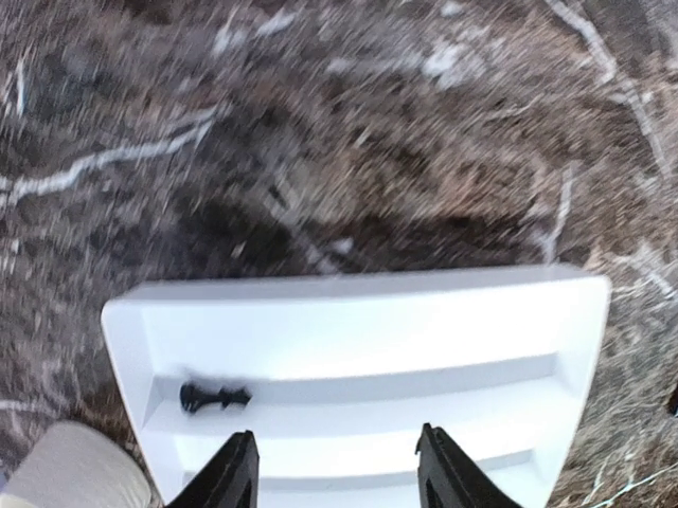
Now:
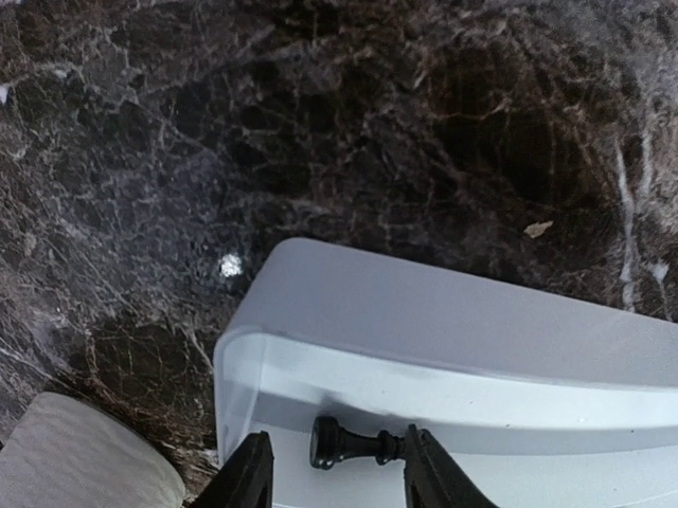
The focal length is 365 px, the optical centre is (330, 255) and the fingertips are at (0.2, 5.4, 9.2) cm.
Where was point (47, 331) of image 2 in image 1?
[50, 376]
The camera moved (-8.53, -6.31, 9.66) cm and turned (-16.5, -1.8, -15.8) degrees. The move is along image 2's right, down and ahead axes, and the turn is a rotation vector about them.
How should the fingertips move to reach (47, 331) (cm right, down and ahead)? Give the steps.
Same point in image 1: (50, 376)
Lens distortion: noticeable, but triangulation still works here
Without the rotation = (50, 376) rotated by (16.5, 1.8, 15.8) degrees = (66, 192)
Shift in y = 192 - 331 = -139 px
Pixels from centre = 192 - 255 = -63 px
Depth = (focal length * move down - pixels from centre * move ahead) / shift = (365 * (-6.31) - (-63) * 9.66) / (-139) = (-2303.15 - (-608.58)) / (-139) = -1694.57 / (-139) = 12.2 cm
Right of the camera ≈ -12.2 cm
Down from the camera ≈ 3.3 cm
From the fingertips = (right, down, depth) - fingertips = (-12.2, 3.3, 12.2) - (0.2, 5.4, 9.2) = (-12.4, -2.1, 3.0) cm
Between the fingers? no
